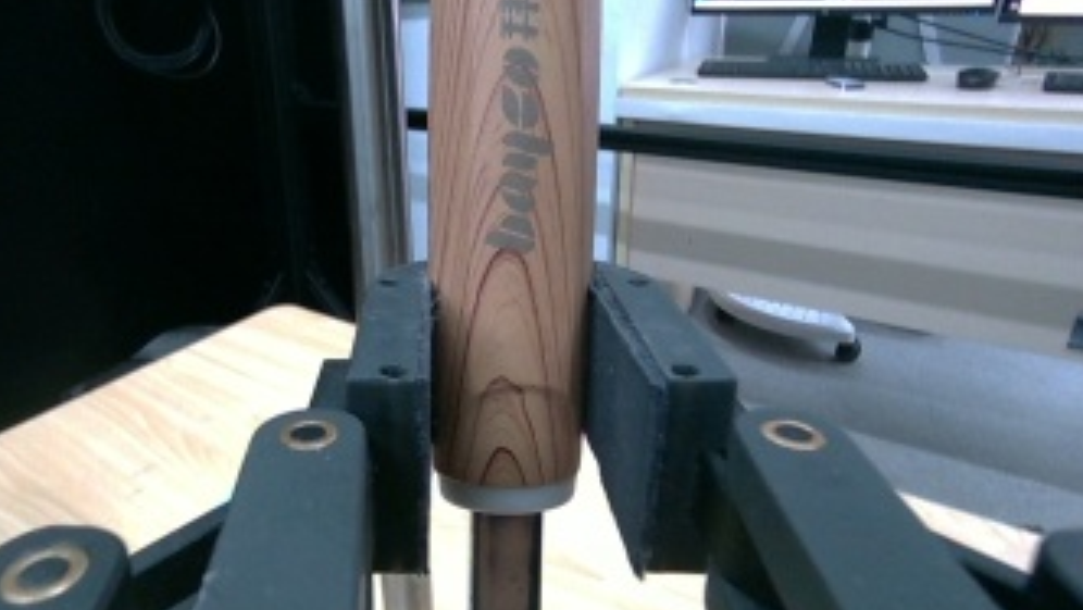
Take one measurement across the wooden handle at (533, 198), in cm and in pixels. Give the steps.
Physical span ≈ 2.3 cm
Edges: (432, 197), (592, 199)
Apparent span = √((592 - 432)² + (199 - 197)²) = 160 px
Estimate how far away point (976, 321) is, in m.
1.242
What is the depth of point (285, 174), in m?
1.637
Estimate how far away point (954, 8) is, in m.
1.401
